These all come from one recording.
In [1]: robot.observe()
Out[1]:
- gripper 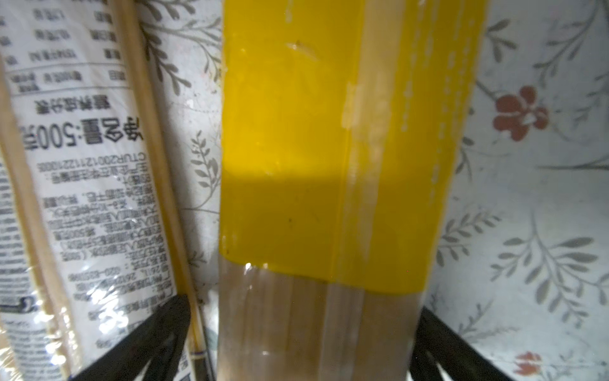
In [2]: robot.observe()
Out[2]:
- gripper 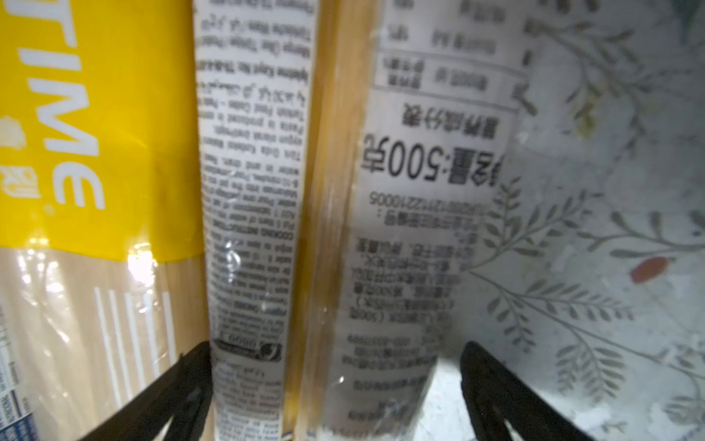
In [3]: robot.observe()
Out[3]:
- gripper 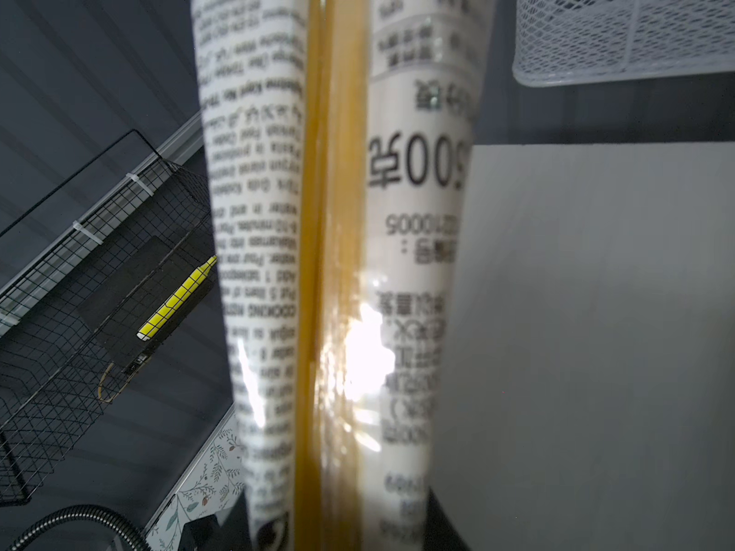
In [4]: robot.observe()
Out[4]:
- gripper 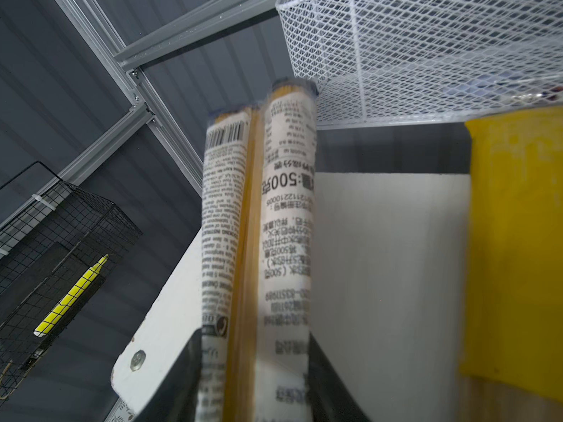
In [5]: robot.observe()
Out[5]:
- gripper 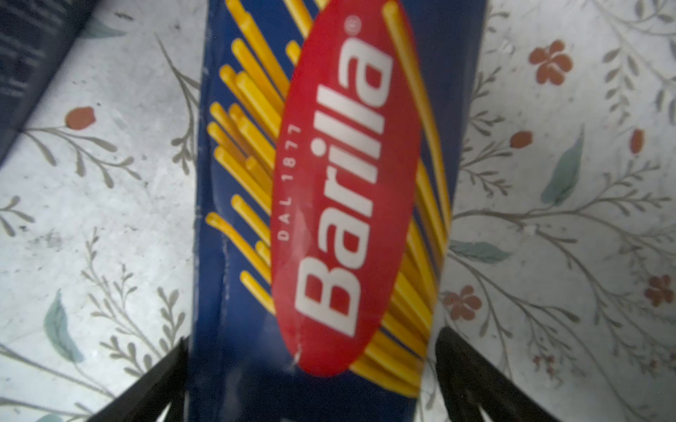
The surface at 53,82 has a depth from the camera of 86 mm.
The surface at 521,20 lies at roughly 91 mm from the camera.
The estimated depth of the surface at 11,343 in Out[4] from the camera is 293 mm.
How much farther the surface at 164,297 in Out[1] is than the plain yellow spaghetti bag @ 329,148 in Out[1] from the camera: 27 mm.
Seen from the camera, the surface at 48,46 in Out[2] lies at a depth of 61 mm.
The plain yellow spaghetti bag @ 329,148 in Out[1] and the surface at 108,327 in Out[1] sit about 107 mm from each other.
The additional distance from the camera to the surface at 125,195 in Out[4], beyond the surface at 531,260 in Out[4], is 396 mm.
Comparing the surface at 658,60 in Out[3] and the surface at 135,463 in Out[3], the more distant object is the surface at 135,463 in Out[3].
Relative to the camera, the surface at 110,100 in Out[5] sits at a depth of 87 mm.
